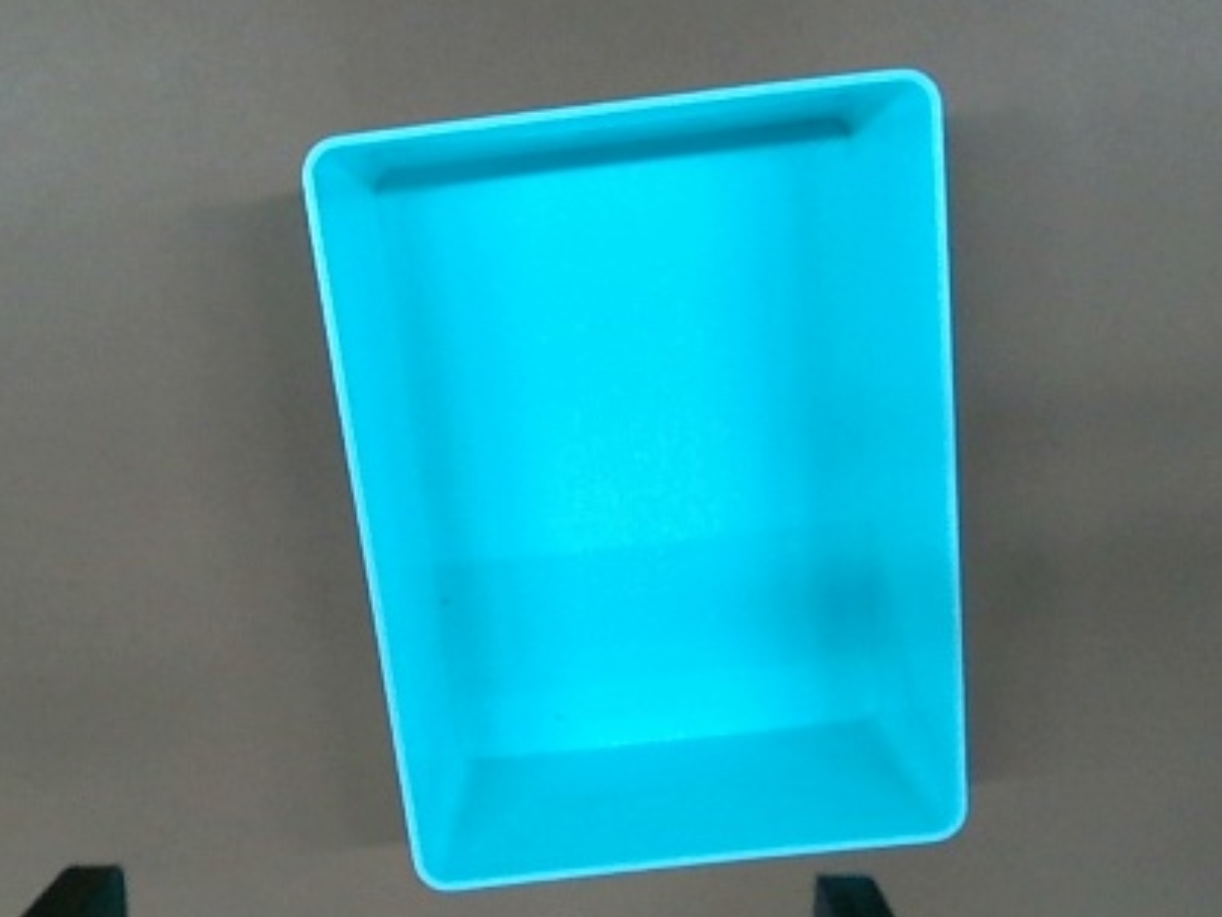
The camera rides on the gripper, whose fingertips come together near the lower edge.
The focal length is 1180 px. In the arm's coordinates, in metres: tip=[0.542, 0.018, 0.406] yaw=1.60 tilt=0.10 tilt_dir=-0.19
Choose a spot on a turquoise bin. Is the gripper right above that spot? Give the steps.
Turquoise bin: pixel (642, 349)
Where the gripper would land: (543, 423)
Error right in the picture ≈ 0.047 m
Error up in the picture ≈ 0.035 m
Picture right, in the arm's axes = (cos(yaw), sin(yaw)) = (cos(1.60), sin(1.60)) = (-0.029, 1.000)
Picture up, in the arm's axes = (-sin(yaw), cos(yaw)) = (-1.000, -0.029)
Move = error right × picture right + error up × picture up = 0.047 × (-0.029, 1.000) + 0.035 × (-1.000, -0.029) = (-0.036, 0.046) m
Goal = tip + move = (0.542, 0.018) + (-0.036, 0.046) = (0.506, 0.064) m
Distance to move = √((-0.036)² + 0.046²) = 0.058 m
Lined up (within 0.02 m)? 0.058 ≥ 0.02, so no
